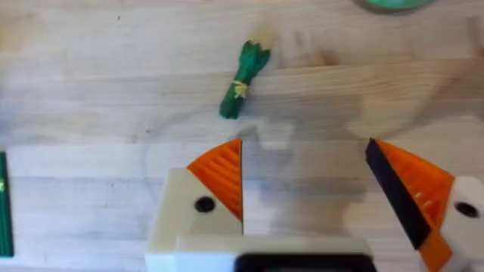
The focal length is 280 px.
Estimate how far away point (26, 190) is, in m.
0.397
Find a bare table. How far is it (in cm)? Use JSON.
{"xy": [91, 90], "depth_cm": 37.6}
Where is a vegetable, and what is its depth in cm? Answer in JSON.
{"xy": [243, 80], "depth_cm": 33.1}
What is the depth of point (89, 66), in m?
0.376
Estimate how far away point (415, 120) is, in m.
0.327
